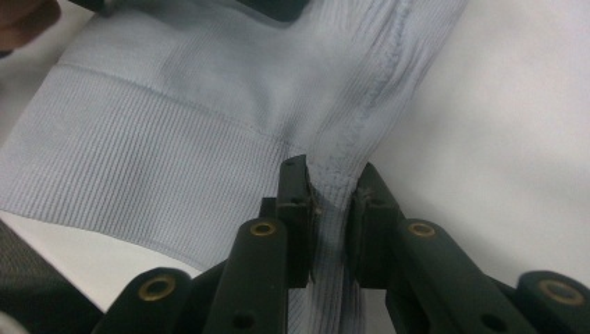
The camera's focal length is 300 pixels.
which one is more distant the spot at pixel (299, 157) or the spot at pixel (461, 285)
the spot at pixel (299, 157)
which one is more distant the spot at pixel (511, 262) or the spot at pixel (22, 223)
the spot at pixel (22, 223)
What's the depth of the spot at pixel (199, 139) in this frame?
~0.126 m
What's the camera depth reading for the spot at pixel (171, 64)?
~0.136 m
what depth is the spot at pixel (496, 178) at
~0.117 m
Judging from the image, how far is the spot at pixel (461, 285) from the spot at pixel (199, 139)?
~0.105 m
How long would a straight line from the spot at pixel (22, 223) to the spot at pixel (171, 64) be?
~0.093 m
